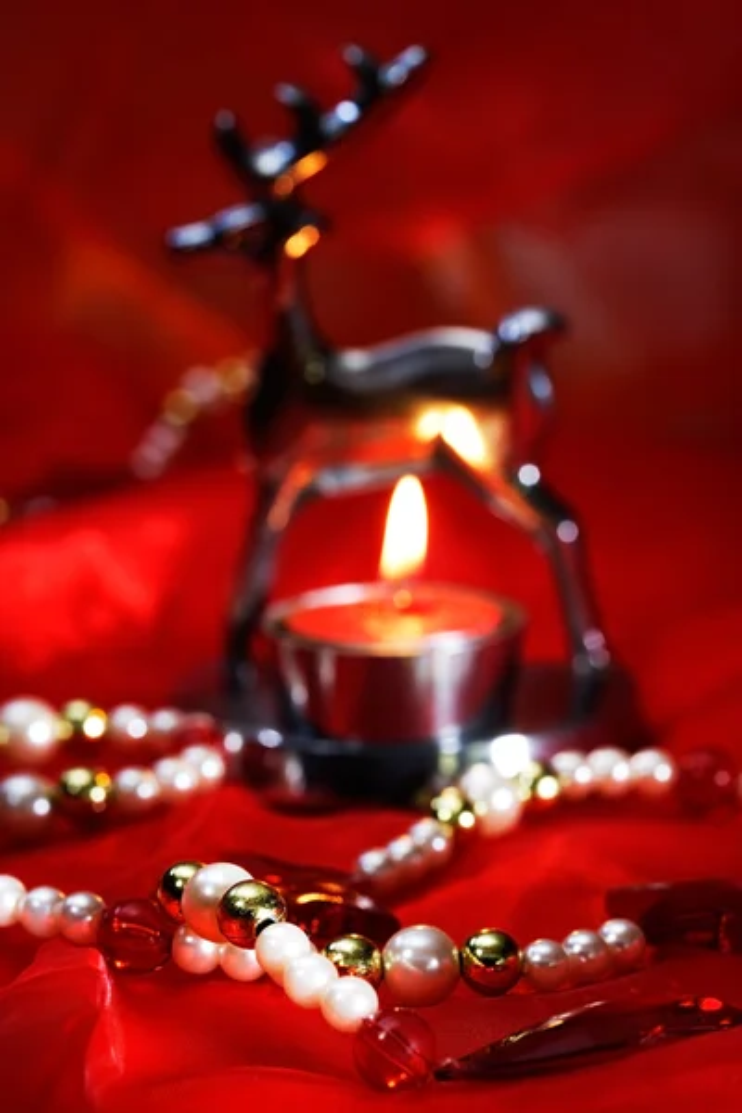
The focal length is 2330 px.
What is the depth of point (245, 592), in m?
0.396
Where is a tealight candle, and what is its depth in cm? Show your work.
Pixel: (397, 648)
Endpoints: (279, 661), (520, 633)
Apparent size = √((520 - 279)² + (661 - 633)²) = 243 px
Actual size ≈ 3.8 cm
Depth = focal length · actual size / apparent size = 2330 · 3.8 / 243 = 36.4 cm
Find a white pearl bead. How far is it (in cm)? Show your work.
Pixel: (420, 965)
Endpoints: (414, 1006), (425, 924)
Apparent size = √((425 - 414)² + (1006 - 924)²) = 83 px
Actual size ≈ 1.0 cm
Depth = focal length · actual size / apparent size = 2330 · 1.0 / 83 = 28.1 cm
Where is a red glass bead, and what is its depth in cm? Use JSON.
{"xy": [396, 1050], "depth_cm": 27.9}
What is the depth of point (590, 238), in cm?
51.4
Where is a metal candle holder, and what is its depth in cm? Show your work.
Pixel: (375, 447)
Endpoints: (303, 91), (436, 770)
Apparent size = √((436 - 303)² + (770 - 91)²) = 692 px
Actual size ≈ 11.4 cm
Depth = focal length · actual size / apparent size = 2330 · 11.4 / 692 = 38.4 cm
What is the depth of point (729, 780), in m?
0.352
